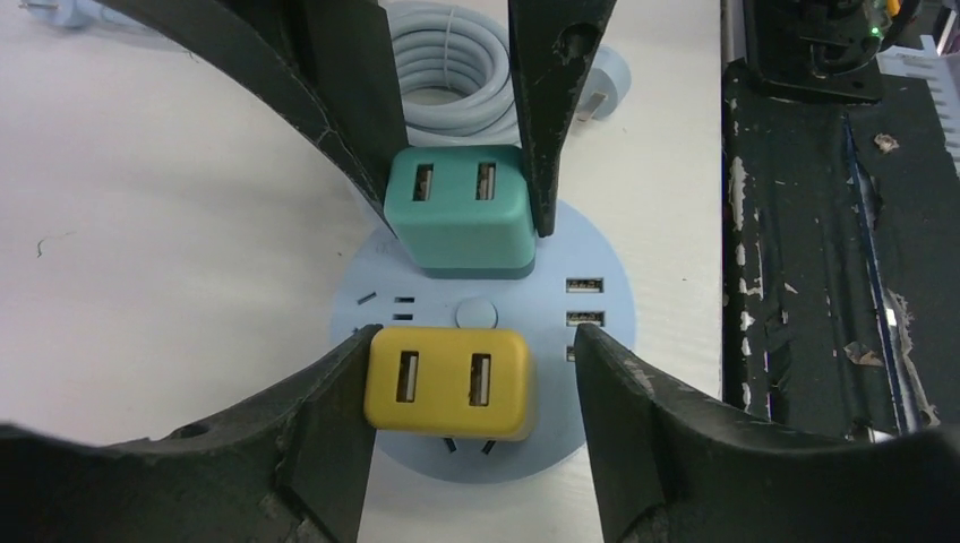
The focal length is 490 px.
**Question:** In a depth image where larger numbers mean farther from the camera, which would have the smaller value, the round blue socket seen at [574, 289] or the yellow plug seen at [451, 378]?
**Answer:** the yellow plug

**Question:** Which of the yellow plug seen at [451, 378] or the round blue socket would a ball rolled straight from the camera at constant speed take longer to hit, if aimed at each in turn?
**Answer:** the round blue socket

